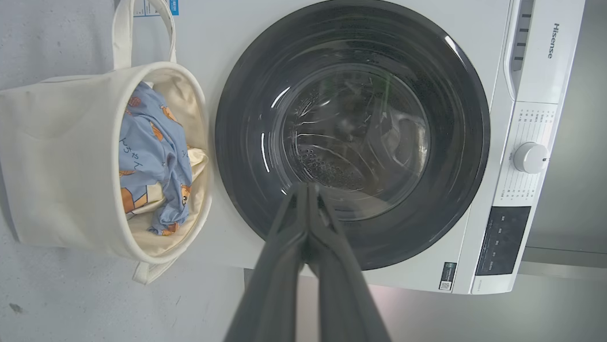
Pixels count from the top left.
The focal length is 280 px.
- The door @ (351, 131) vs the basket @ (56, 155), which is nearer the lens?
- the basket
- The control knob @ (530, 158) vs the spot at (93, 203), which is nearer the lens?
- the spot at (93, 203)
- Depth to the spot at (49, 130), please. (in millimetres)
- 341mm
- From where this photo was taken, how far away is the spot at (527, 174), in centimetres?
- 51.1cm
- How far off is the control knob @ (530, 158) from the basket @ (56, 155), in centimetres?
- 72.3cm
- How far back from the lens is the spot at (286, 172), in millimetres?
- 581mm
